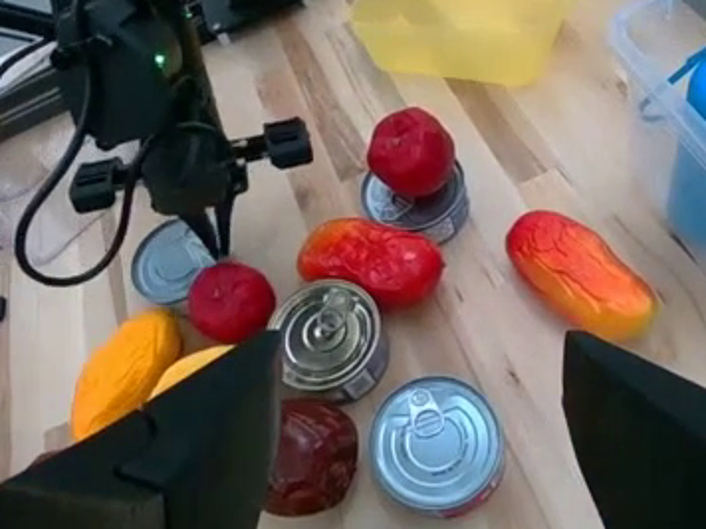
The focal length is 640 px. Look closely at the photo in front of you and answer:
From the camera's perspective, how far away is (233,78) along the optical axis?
2.346ft

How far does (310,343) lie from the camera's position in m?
0.47

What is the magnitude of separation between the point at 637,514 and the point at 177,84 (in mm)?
381

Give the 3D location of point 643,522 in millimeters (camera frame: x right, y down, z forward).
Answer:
(36, 32, 80)

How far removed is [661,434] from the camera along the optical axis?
0.246 ft

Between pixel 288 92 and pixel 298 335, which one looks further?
pixel 288 92

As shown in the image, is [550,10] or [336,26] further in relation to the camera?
[336,26]

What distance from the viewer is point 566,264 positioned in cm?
42.7

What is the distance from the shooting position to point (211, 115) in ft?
1.48

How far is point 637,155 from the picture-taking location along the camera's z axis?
1.696 ft

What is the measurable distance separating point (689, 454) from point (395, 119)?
0.44 meters

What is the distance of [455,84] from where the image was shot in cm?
61.6

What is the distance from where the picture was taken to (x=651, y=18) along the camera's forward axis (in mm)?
398

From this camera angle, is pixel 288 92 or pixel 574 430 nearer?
pixel 574 430

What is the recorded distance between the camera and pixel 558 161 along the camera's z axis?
536 millimetres

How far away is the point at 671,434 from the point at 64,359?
0.58 m

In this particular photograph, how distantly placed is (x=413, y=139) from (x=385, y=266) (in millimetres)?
97

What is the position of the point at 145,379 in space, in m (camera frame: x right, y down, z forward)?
(-0.158, 0.088, 0.497)

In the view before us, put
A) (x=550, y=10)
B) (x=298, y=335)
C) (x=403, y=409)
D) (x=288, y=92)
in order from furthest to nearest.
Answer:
(x=288, y=92), (x=550, y=10), (x=298, y=335), (x=403, y=409)

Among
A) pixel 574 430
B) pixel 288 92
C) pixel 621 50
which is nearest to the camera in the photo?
pixel 574 430

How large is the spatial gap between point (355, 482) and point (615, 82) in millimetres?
405

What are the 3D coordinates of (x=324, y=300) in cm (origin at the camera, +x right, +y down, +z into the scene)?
(-2.1, 2.6, 48.1)

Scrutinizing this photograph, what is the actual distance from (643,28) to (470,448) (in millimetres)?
286
